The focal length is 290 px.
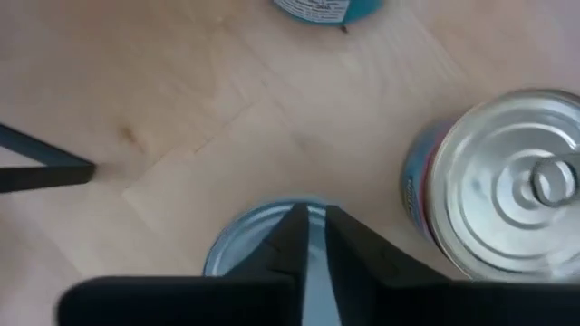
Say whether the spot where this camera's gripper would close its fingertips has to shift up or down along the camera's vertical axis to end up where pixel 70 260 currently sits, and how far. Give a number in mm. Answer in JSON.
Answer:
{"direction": "down", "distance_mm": 37}

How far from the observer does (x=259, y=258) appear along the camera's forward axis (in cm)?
6.4

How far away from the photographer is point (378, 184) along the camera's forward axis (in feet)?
0.532

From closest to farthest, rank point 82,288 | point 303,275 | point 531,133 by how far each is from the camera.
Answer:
point 82,288 → point 303,275 → point 531,133

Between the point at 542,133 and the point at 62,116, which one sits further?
the point at 62,116

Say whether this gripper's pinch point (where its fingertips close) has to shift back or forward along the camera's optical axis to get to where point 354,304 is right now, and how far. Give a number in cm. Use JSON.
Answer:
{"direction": "back", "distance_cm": 3.6}

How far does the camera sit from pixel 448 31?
6.19 inches

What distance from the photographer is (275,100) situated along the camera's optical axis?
160mm

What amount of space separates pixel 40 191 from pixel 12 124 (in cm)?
4.0

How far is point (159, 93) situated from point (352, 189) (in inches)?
4.68

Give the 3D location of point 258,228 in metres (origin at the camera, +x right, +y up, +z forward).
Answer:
(-0.019, -0.035, 0.161)

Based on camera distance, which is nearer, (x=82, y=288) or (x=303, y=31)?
(x=82, y=288)

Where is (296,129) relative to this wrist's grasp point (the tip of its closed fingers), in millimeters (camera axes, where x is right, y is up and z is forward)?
(-8, 37, 52)

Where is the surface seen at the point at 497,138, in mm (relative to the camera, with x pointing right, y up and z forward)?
(80, 10, 114)

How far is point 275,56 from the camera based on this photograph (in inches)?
6.25

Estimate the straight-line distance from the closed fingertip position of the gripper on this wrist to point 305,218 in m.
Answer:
0.020

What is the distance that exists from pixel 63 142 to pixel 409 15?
203 millimetres

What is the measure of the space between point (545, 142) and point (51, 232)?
0.811 ft

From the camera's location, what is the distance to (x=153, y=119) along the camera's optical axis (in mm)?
162

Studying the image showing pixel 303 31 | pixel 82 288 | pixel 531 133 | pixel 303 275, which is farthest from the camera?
pixel 303 31

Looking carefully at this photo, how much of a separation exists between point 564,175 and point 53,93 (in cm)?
24.8

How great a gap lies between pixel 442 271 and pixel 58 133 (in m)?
0.230

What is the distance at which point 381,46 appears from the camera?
0.518 ft

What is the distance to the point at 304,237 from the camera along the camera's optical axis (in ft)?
0.250

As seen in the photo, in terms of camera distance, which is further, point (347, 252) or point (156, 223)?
point (156, 223)

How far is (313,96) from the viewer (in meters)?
0.160

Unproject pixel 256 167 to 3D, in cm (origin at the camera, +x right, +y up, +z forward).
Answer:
(-2.0, -0.1, 16.2)
